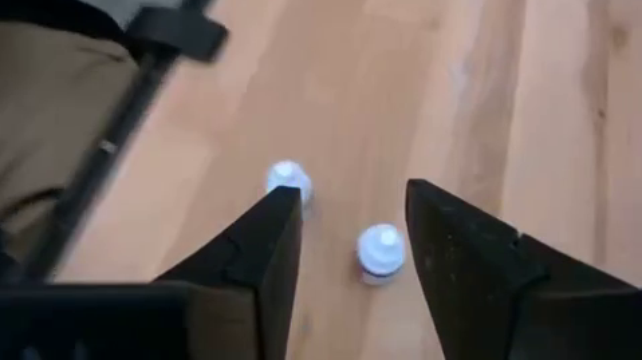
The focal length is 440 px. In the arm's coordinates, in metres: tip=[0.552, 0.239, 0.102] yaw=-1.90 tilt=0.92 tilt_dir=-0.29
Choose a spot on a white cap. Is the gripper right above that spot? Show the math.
White cap: pixel (381, 248)
Going straight down, the gripper lands at: (350, 277)
Gap right in the picture ~ 0.011 m
Gap up in the picture ~ 0.002 m
Picture right, in the arm's axes = (cos(yaw), sin(yaw)) = (cos(-1.90), sin(-1.90)) = (-0.323, -0.946)
Picture up, in the arm's axes = (-sin(yaw), cos(yaw)) = (0.946, -0.323)
Move = gap right * picture right + gap up * picture up = 0.011 * (-0.323, -0.946) + 0.002 * (0.946, -0.323) = (-0.002, -0.011) m
New position = tip + move = (0.552, 0.239) + (-0.002, -0.011) = (0.550, 0.228) m
Length of the move = sqrt((-0.002)**2 + (-0.011)**2) = 0.011 m
Lined up (within 0.02 m)? 0.011 < 0.02, so yes
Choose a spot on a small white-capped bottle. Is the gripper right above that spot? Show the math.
Small white-capped bottle: pixel (286, 174)
Going straight down, the gripper lands at: (350, 277)
Gap right in the picture ~ -0.023 m
Gap up in the picture ~ 0.028 m
Picture right, in the arm's axes = (cos(yaw), sin(yaw)) = (cos(-1.90), sin(-1.90)) = (-0.323, -0.946)
Picture up, in the arm's axes = (-sin(yaw), cos(yaw)) = (0.946, -0.323)
Move = gap right * picture right + gap up * picture up = -0.023 * (-0.323, -0.946) + 0.028 * (0.946, -0.323) = (0.034, 0.013) m
New position = tip + move = (0.552, 0.239) + (0.034, 0.013) = (0.586, 0.252) m
Length of the move = sqrt(0.034**2 + 0.013**2) = 0.036 m
Lined up (within 0.02 m)? 0.036 >= 0.02, so no
